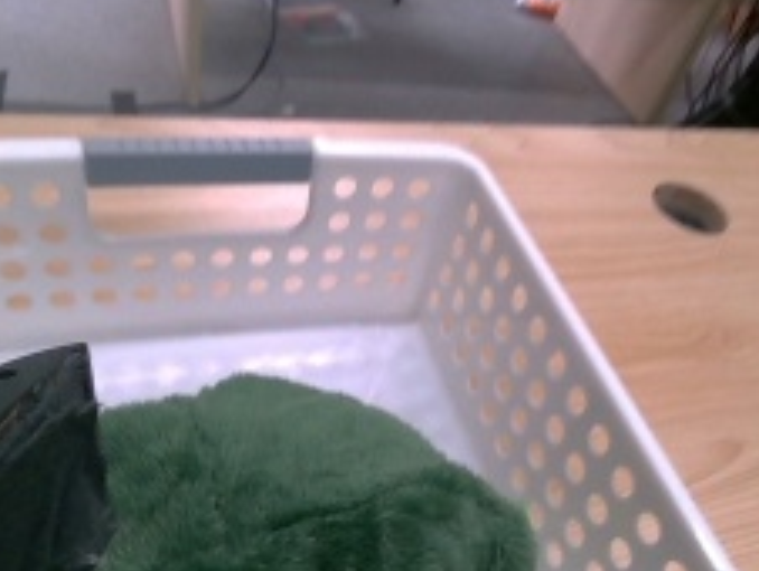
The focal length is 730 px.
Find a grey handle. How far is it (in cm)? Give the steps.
Location: (199, 162)
Edge pixels: (85, 162), (310, 162)
Apparent size = 310 - 85 = 225 px
True size ~ 7.6 cm
Depth = focal length * true size / apparent size = 730 * 7.6 / 225 = 24.7 cm
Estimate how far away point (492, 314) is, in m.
0.271
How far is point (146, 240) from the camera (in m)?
0.265
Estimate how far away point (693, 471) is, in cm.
31.3
